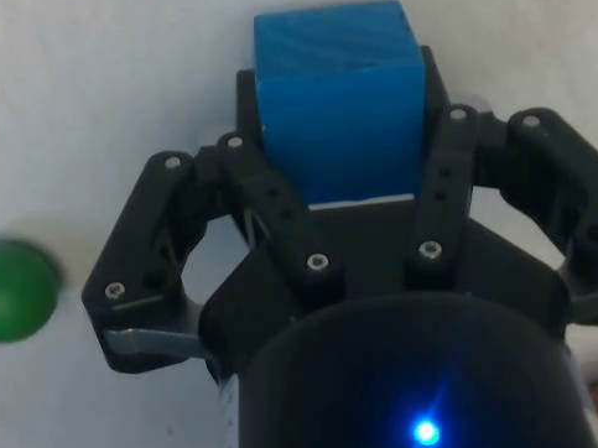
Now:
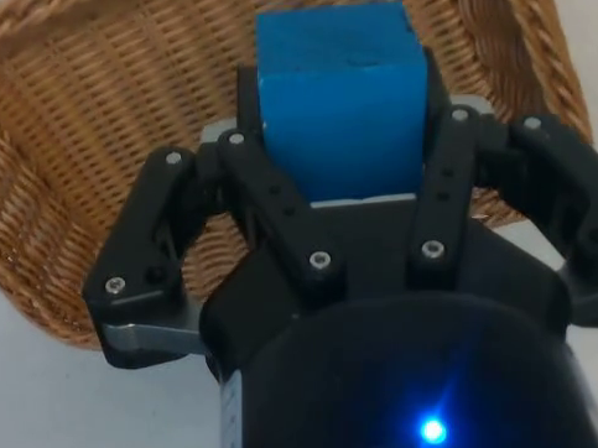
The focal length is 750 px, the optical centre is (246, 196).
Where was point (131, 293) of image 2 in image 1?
moved
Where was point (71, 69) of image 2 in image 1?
out of view
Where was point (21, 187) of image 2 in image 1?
out of view
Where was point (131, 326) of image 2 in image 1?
moved
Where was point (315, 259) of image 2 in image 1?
moved
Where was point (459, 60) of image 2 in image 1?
out of view
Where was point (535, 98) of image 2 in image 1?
out of view
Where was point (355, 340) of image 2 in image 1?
on the gripper
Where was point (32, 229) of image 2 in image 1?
out of view
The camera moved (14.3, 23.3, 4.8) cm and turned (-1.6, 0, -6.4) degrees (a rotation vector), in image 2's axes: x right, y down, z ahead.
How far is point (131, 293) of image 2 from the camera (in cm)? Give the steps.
Match in image 1: it moved, so can't triangulate
Estimated depth: about 14.8 cm
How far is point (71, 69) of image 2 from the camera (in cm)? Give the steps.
Match in image 1: out of view, so can't triangulate
Estimated depth: about 37.9 cm
